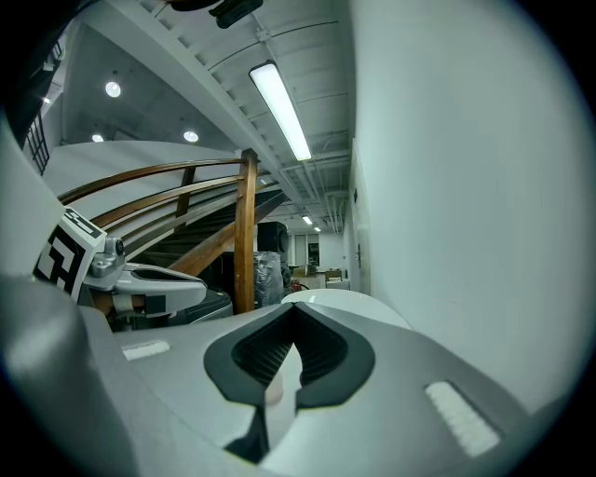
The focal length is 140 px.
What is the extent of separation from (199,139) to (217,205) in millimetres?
2022

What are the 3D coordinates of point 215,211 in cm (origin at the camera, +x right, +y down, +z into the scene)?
(-152.9, -48.9, 244.2)

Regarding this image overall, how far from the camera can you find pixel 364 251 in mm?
1388

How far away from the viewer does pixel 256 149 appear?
149.6 centimetres

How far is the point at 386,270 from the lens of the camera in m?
0.71

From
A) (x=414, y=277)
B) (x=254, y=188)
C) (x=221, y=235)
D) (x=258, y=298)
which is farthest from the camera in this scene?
(x=258, y=298)

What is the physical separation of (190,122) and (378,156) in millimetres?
2645

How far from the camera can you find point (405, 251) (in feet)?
1.56

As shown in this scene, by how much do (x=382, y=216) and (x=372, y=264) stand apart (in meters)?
0.42

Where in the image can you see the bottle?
(272, 390)

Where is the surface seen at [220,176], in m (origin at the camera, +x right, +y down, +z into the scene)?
(-1.584, -1.251, 2.604)

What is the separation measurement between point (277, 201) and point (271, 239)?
2.292ft

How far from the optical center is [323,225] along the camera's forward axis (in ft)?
12.42

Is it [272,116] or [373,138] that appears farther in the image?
[272,116]

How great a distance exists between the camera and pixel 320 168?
1.88 m

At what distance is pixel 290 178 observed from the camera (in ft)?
8.00

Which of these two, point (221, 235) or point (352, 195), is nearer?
point (221, 235)

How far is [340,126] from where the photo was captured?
1.37 m
